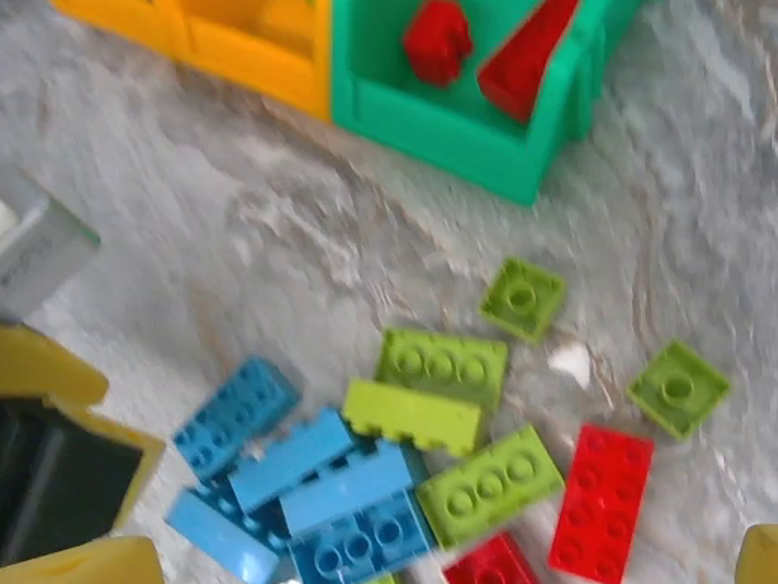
To set a cup down right next to the small lime brick at (679, 389), which side of the image should it go on, right or left?
Right

If the red studded plastic brick at (613, 462) were pushed straight away from the blue brick at (252, 402), which way would it move from the camera's view, right or left?
Right

If the red studded plastic brick at (613, 462) should be pushed away from the blue brick at (252, 402), do the fingers go on its right or left side in the camera image?
Left

